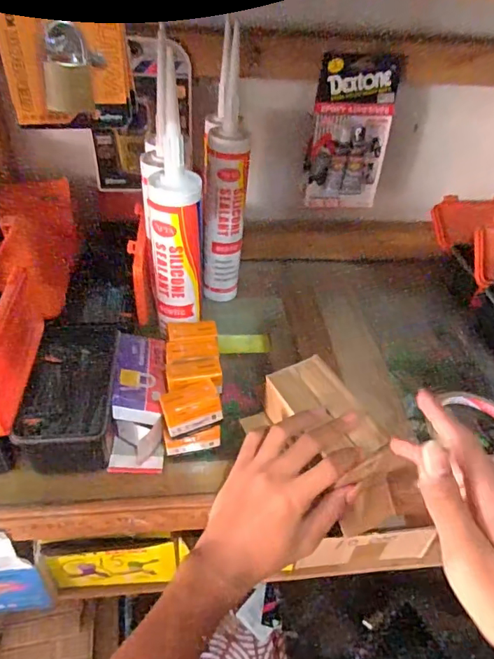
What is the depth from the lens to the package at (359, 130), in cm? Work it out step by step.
Edge pixels: (361, 53), (334, 208)
Real size across the view ≈ 19.7 cm
Size in pixels = √((361 - 334)² + (208 - 53)²) = 157 px
Focal length ≈ 480 px
Depth = focal length × real size / size in pixels = 480 × 19.7 / 157 = 60.2 cm
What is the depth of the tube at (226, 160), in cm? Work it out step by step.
Edge pixels: (234, 19), (220, 302)
Real size across the view ≈ 34.1 cm
Size in pixels = √((234 - 220)² + (302 - 19)²) = 283 px
Depth = focal length × real size / size in pixels = 480 × 34.1 / 283 = 57.8 cm
